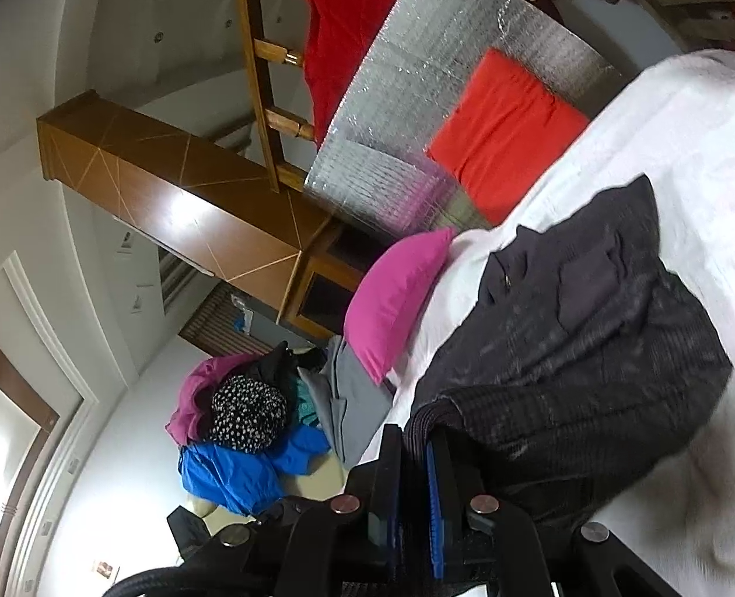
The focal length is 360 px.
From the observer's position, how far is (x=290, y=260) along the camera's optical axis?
4.292 feet

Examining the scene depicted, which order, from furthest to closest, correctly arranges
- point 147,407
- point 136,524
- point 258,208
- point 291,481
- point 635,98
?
1. point 147,407
2. point 136,524
3. point 258,208
4. point 291,481
5. point 635,98

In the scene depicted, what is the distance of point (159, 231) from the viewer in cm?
143.1

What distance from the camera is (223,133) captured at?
340.2 centimetres

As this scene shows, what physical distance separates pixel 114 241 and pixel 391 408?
303.8 cm

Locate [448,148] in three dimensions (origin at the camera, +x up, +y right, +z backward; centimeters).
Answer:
(45.8, 23.0, -99.5)

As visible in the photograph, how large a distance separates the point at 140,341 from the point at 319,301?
3.598m

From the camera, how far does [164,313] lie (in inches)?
165.49

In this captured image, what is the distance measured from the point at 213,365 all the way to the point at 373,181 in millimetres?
849

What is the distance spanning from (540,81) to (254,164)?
1193 millimetres

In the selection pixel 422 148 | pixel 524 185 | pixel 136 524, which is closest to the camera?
pixel 524 185

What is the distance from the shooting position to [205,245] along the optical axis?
1401mm

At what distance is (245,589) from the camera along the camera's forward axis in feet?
0.170

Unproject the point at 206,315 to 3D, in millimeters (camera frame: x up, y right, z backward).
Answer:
(-201, -2371, -4881)

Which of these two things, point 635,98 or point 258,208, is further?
point 258,208

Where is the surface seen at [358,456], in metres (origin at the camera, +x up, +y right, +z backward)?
(-0.438, -0.032, -0.929)

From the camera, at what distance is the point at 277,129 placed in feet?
4.102

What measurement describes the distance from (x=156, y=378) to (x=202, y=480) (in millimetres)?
3853

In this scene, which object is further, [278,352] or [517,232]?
[278,352]

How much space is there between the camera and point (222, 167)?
1386mm

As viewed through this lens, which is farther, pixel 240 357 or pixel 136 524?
pixel 136 524

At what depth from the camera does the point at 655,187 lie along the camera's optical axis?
1.025ft

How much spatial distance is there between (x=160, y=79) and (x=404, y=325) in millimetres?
2983
